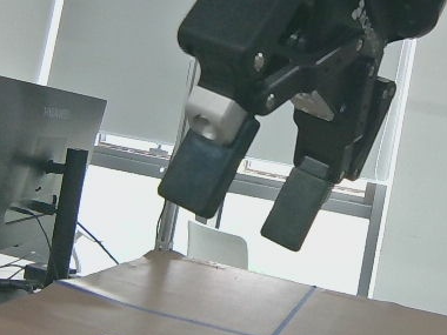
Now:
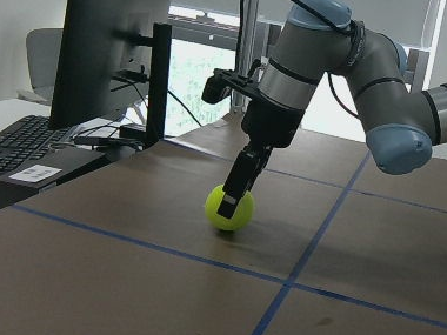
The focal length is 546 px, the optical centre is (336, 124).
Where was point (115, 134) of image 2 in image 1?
[19, 275]
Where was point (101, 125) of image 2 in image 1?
[4, 263]
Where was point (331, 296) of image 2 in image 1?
out of view
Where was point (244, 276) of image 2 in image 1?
out of view
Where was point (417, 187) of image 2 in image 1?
out of view
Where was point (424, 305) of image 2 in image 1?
out of view
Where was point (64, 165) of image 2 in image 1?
out of view
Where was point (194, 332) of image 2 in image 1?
out of view
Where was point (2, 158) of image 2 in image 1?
out of view
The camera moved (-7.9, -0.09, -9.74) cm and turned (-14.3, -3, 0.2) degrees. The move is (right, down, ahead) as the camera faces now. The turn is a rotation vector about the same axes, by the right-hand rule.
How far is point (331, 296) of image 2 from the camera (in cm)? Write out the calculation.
In image 1: out of view, so can't triangulate
Estimated depth ≈ 65.7 cm
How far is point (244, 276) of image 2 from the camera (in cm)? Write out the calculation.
In image 1: out of view, so can't triangulate
Estimated depth ≈ 66.3 cm
